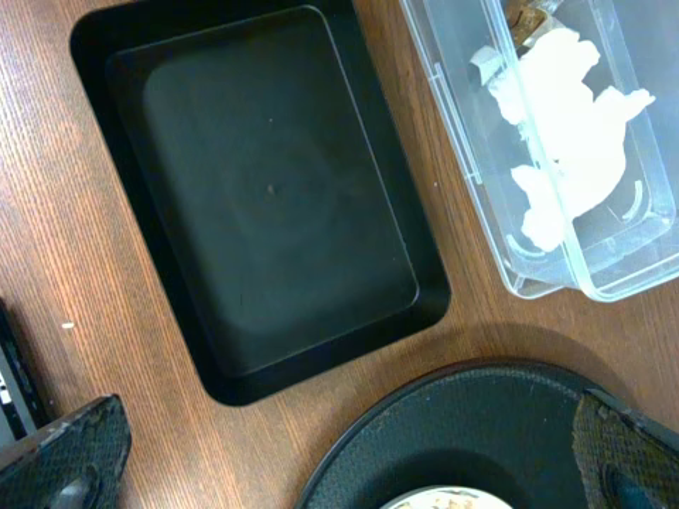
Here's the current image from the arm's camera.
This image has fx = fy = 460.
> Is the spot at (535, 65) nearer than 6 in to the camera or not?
No.
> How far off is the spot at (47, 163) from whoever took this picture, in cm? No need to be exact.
The camera is 32 cm from the spot at (47, 163).
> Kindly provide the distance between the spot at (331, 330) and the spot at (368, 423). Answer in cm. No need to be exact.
About 8 cm.
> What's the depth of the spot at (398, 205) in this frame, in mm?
The camera is 365 mm from the spot at (398, 205).
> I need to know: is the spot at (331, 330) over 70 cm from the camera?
No.
